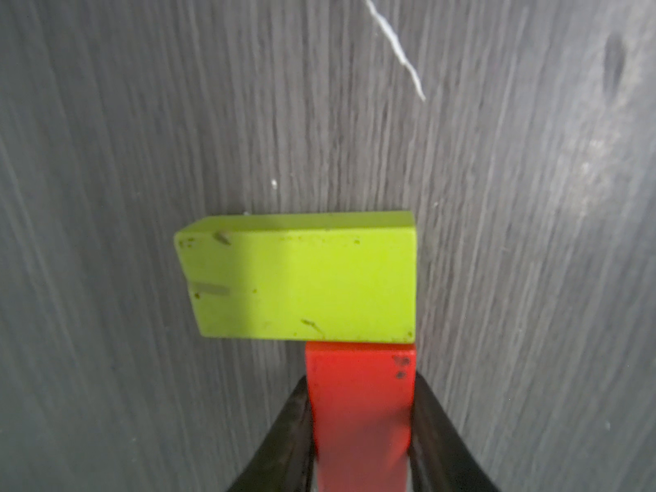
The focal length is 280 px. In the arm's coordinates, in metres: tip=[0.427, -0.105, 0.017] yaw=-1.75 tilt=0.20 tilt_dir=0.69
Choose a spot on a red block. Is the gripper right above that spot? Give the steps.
Red block: at (361, 405)
Going straight down, the gripper lands at: (357, 392)
Gap right in the picture: about 0.003 m
Gap up in the picture: about 0.011 m, ignoring height (the point only appears below the landing spot because of the viewpoint)
Picture right, in the arm's axes = (cos(yaw), sin(yaw)) = (cos(-1.75), sin(-1.75)) = (-0.178, -0.984)
Picture up, in the arm's axes = (-sin(yaw), cos(yaw)) = (0.984, -0.178)
Move = gap right * picture right + gap up * picture up = 0.003 * (-0.178, -0.984) + 0.011 * (0.984, -0.178) = (0.010, -0.005) m
Target = tip + move = (0.427, -0.105) + (0.010, -0.005) = (0.437, -0.110) m
Distance to move = sqrt(0.010^2 + (-0.005)^2) = 0.011 m
Lined up (within 0.02 m)? 0.011 < 0.02, so yes
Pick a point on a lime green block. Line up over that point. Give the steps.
Lime green block: at (297, 276)
Going straight down, the gripper lands at: (357, 392)
Gap right in the picture: about -0.013 m
Gap up in the picture: about 0.048 m
Picture right, in the arm's axes = (cos(yaw), sin(yaw)) = (cos(-1.75), sin(-1.75)) = (-0.178, -0.984)
Picture up, in the arm's axes = (-sin(yaw), cos(yaw)) = (0.984, -0.178)
Move = gap right * picture right + gap up * picture up = -0.013 * (-0.178, -0.984) + 0.048 * (0.984, -0.178) = (0.050, 0.004) m
Target = tip + move = (0.427, -0.105) + (0.050, 0.004) = (0.477, -0.101) m
Distance to move = sqrt(0.050^2 + 0.004^2) = 0.050 m
Already lined up (within 0.02 m)? 0.050 >= 0.02, so no
